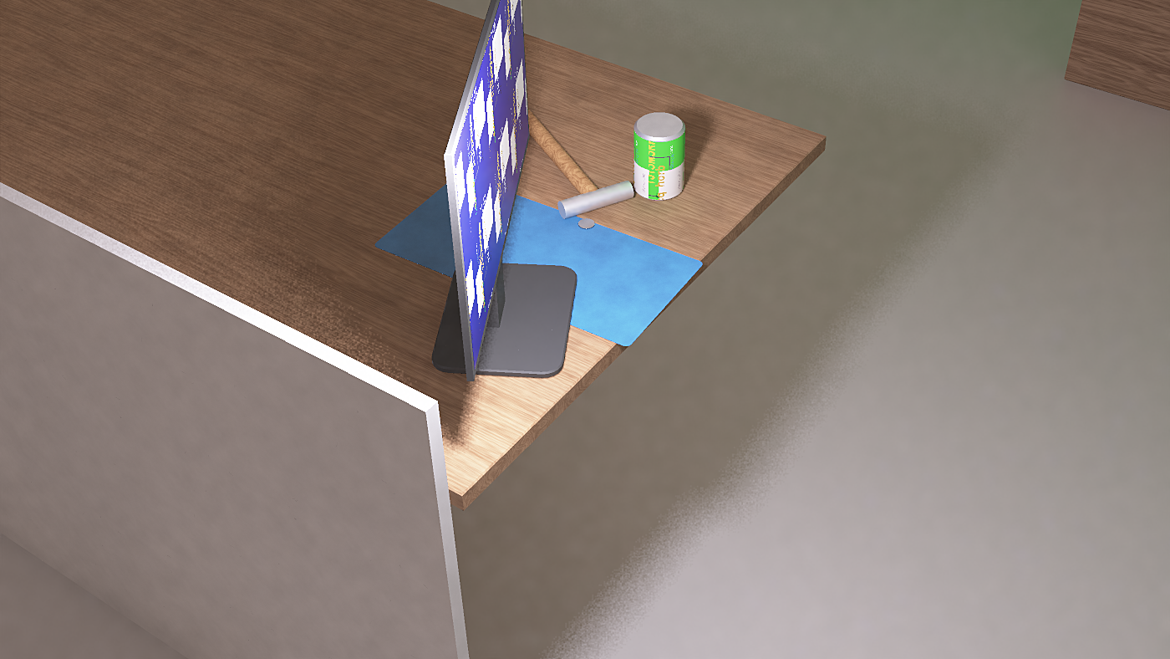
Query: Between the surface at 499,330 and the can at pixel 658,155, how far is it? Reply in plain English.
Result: The distance of the can at pixel 658,155 from the surface at 499,330 is about 1.2ft.
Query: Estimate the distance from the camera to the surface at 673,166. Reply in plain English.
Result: The surface at 673,166 sits 6.7ft from the camera.
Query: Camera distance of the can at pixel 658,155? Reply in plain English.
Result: From the viewpoint of this photo, the can at pixel 658,155 is 6.7ft away.
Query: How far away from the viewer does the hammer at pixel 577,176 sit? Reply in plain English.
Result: The range from the camera to the hammer at pixel 577,176 is 6.9ft.
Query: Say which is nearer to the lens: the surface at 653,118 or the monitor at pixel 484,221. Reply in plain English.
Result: From the camera's viewpoint, the closer of the surface at 653,118 and the monitor at pixel 484,221 is the monitor at pixel 484,221.
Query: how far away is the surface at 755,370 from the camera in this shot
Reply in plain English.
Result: The surface at 755,370 has a depth from the camera of 9.5ft.
